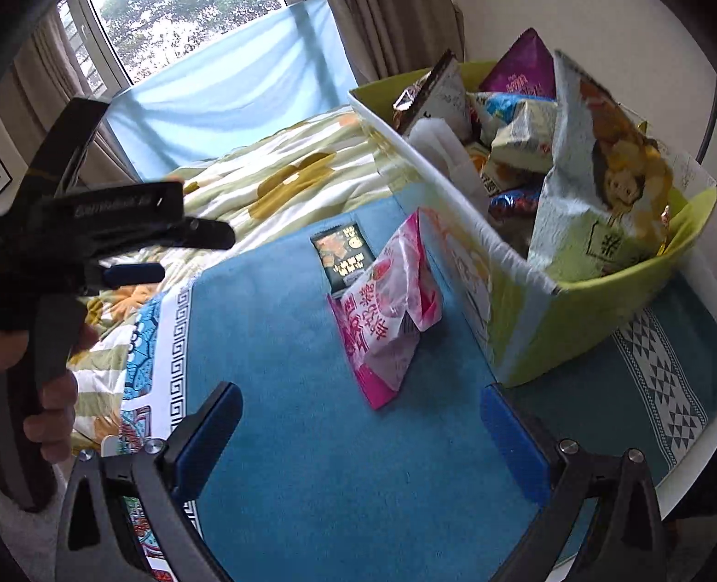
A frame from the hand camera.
Which of the two, the point at (451,462) or the point at (184,407), is further from the camera? point at (184,407)
Please estimate how far the point at (338,412) lies from the point at (451,462). Use m. 0.084
Straight-line distance, the point at (420,441) to the point at (406,383) in m? 0.041
What distance separates the point at (375,470) from the camera in m? 0.152
Depth to the point at (143,391), please. Use m. 0.240
For the point at (406,383) and the point at (420,441), whose distance to the camera is larger? point at (406,383)
